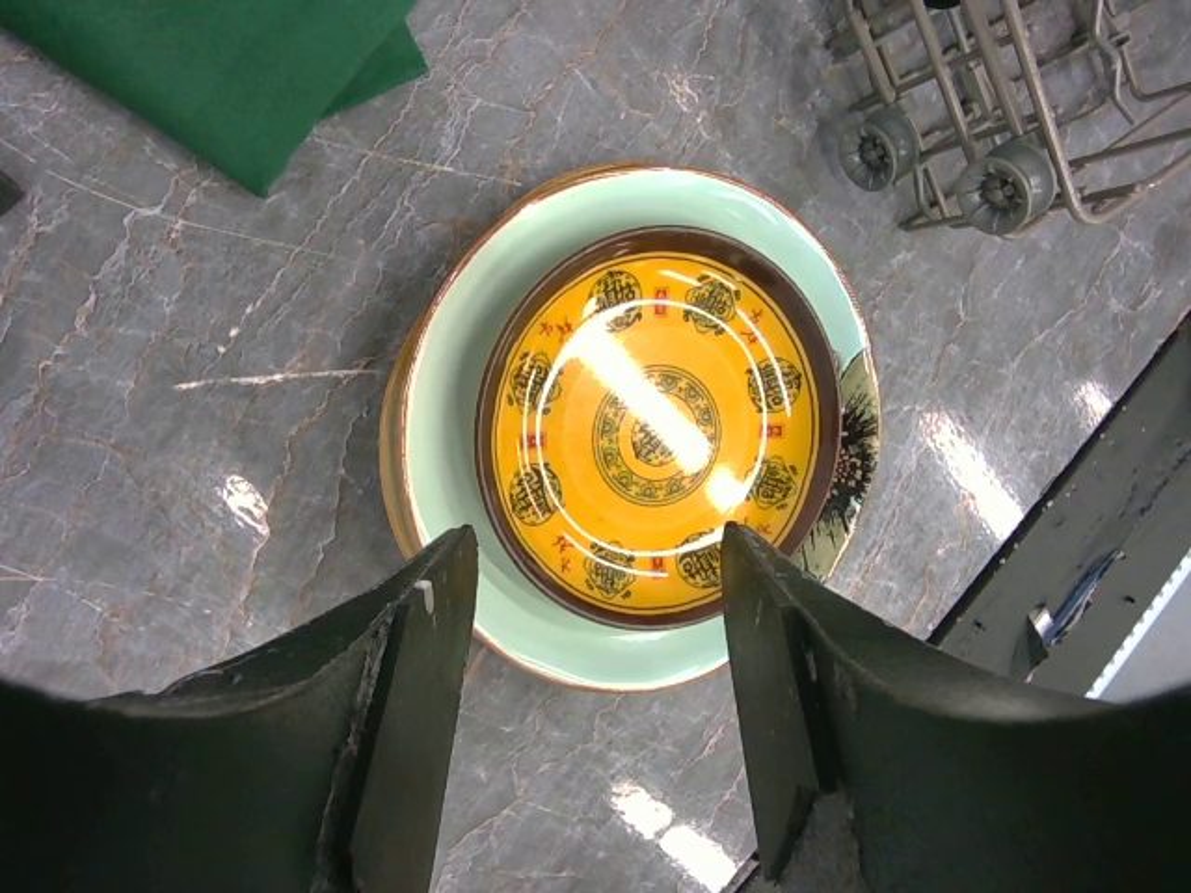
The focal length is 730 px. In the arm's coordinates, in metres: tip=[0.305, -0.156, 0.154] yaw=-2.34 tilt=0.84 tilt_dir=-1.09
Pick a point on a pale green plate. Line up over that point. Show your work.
Pale green plate: at (447, 428)
Spot straight below the gripper: (498, 475)
Error right in the picture ≈ -0.017 m
Error up in the picture ≈ 0.016 m
Picture right, in the arm's axes = (cos(yaw), sin(yaw)) = (cos(-2.34), sin(-2.34)) = (-0.696, -0.718)
Picture up, in the arm's axes = (-sin(yaw), cos(yaw)) = (0.718, -0.696)
Move = error right · picture right + error up · picture up = -0.017 · (-0.696, -0.718) + 0.016 · (0.718, -0.696) = (0.023, 0.001) m
Goal = tip + move = (0.305, -0.156) + (0.023, 0.001) = (0.328, -0.155) m
Distance to move = √(0.023² + 0.001²) = 0.023 m
Lined up before moving (within 0.02 m)? 0.023 ≥ 0.02, so no
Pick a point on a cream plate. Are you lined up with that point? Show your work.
Cream plate: at (389, 443)
Spot straight below the gripper: (498, 475)
Error right in the picture ≈ -0.036 m
Error up in the picture ≈ 0.011 m
Picture right, in the arm's axes = (cos(yaw), sin(yaw)) = (cos(-2.34), sin(-2.34)) = (-0.696, -0.718)
Picture up, in the arm's axes = (-sin(yaw), cos(yaw)) = (0.718, -0.696)
Move = error right · picture right + error up · picture up = -0.036 · (-0.696, -0.718) + 0.011 · (0.718, -0.696) = (0.033, 0.018) m
Goal = tip + move = (0.305, -0.156) + (0.033, 0.018) = (0.338, -0.138) m
Distance to move = √(0.033² + 0.018²) = 0.038 m
Lined up (within 0.02 m)? 0.038 ≥ 0.02, so no
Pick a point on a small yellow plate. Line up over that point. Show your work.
Small yellow plate: at (652, 419)
Spot straight below the gripper: (498, 475)
Error right in the picture ≈ 0.063 m
Error up in the picture ≈ 0.017 m
Picture right, in the arm's axes = (cos(yaw), sin(yaw)) = (cos(-2.34), sin(-2.34)) = (-0.696, -0.718)
Picture up, in the arm's axes = (-sin(yaw), cos(yaw)) = (0.718, -0.696)
Move = error right · picture right + error up · picture up = 0.063 · (-0.696, -0.718) + 0.017 · (0.718, -0.696) = (-0.032, -0.057) m
Goal = tip + move = (0.305, -0.156) + (-0.032, -0.057) = (0.273, -0.213) m
Distance to move = √((-0.032)² + (-0.057)²) = 0.065 m
Lined up before moving (within 0.02 m)? 0.065 ≥ 0.02, so no
